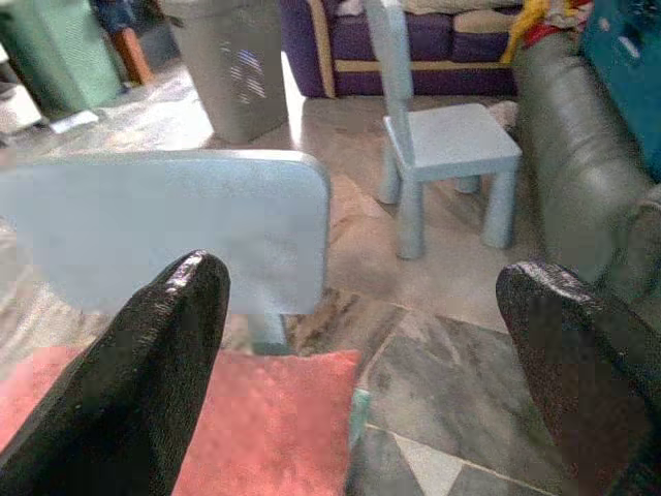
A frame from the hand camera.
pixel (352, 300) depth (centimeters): 111.7
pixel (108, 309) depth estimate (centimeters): 52.0
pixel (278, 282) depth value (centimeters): 46.1
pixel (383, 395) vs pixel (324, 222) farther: pixel (383, 395)
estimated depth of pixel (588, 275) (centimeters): 66.3
